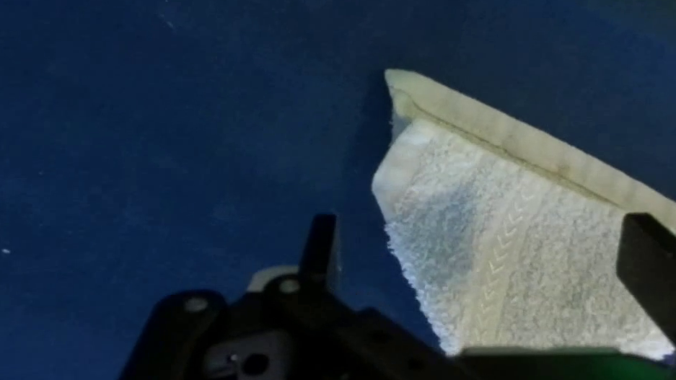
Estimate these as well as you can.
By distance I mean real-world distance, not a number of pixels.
Input: What distance separates the spot at (185, 55) from the spot at (175, 122)?
Output: approx. 1.2 inches
Input: hey which is further back, the spot at (439, 359) or the spot at (185, 55)
Output: the spot at (185, 55)
Input: I need to know if the spot at (175, 122) is closer than 4 inches to the camera. Return a boolean.
Output: false
Input: Compute the depth of the spot at (311, 190) in camera coordinates.
Output: approx. 9.5 inches
Input: What's the distance from my viewpoint to the spot at (508, 265)?
Output: approx. 9.3 inches
